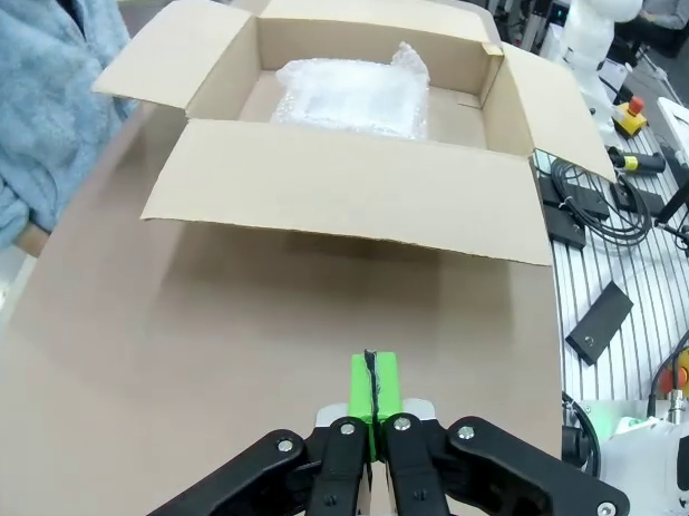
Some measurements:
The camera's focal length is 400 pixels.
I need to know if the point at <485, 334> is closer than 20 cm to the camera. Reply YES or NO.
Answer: NO.
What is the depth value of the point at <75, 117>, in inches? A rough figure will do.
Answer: ~19 in.
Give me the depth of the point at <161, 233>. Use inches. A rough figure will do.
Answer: ~17 in.
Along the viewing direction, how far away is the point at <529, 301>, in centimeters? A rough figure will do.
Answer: ~39 cm.
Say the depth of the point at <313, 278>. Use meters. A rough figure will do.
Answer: ~0.40 m.
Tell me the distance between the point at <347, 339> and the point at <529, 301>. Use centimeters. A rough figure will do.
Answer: ~20 cm.
